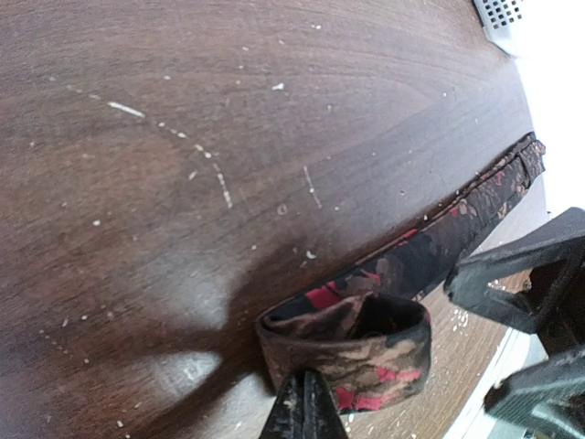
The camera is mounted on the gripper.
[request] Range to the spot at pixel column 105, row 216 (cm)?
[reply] 7.8 centimetres
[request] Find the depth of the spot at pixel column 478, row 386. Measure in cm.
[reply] 24.9 centimetres
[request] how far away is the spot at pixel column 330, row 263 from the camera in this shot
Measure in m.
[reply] 0.130 metres
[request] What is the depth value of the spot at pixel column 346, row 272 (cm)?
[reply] 12.9 centimetres
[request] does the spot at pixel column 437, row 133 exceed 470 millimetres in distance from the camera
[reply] No
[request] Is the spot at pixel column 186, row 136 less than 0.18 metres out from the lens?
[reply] Yes
